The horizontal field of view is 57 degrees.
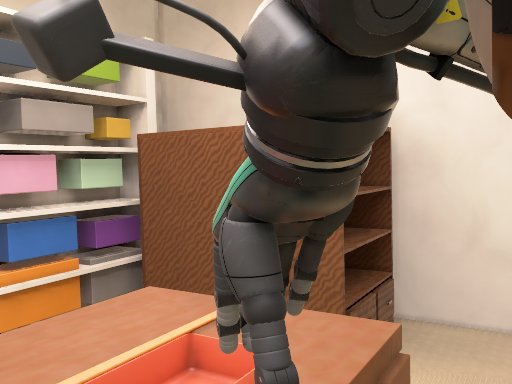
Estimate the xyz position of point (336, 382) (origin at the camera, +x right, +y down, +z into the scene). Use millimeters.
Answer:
(115, 273, 675)

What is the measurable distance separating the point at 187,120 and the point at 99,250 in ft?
4.692

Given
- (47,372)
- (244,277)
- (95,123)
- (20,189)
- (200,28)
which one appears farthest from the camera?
(200,28)

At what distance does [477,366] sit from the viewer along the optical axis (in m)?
2.504

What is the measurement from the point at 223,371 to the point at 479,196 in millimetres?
2744

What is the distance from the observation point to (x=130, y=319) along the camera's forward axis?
0.987 metres

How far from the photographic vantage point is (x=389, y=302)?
2969mm

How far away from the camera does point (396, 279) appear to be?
3309 millimetres

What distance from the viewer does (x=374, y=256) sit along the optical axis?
3228mm

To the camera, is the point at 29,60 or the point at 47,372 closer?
the point at 47,372

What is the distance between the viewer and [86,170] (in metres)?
3.074

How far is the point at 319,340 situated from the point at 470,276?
2.573m

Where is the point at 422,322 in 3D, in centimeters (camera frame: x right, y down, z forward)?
(113.7, 89.1, 321.6)

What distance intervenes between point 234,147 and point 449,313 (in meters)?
1.819

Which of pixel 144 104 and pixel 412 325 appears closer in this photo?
pixel 412 325

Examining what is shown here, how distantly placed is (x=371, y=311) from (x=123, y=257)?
67.52 inches

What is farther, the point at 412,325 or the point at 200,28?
the point at 200,28

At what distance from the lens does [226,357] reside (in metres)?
0.689

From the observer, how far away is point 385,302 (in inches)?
117.37

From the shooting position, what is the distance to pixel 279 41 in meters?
0.174

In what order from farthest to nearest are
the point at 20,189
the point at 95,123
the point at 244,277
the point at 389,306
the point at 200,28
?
1. the point at 200,28
2. the point at 95,123
3. the point at 389,306
4. the point at 20,189
5. the point at 244,277

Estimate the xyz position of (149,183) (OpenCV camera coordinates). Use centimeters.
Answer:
(-69.6, -5.6, 307.8)

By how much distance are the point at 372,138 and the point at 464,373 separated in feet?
8.659
